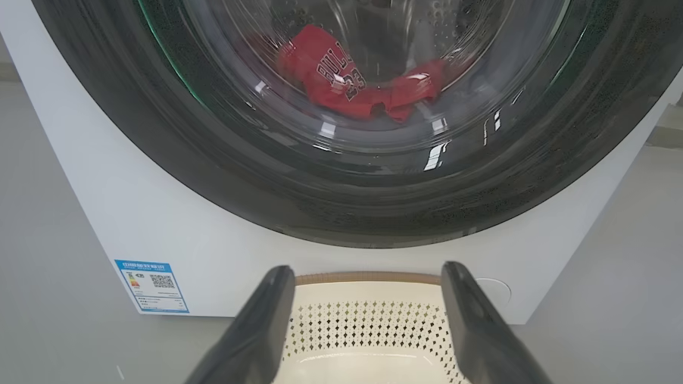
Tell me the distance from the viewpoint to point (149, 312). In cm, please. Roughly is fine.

52 centimeters.

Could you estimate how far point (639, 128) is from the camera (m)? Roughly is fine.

0.32 meters.

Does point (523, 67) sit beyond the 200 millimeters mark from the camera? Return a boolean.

True

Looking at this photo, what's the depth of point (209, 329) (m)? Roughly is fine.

0.51 meters.

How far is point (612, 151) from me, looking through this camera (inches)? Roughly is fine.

13 inches.

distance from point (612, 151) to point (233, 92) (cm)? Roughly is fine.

36 centimeters.

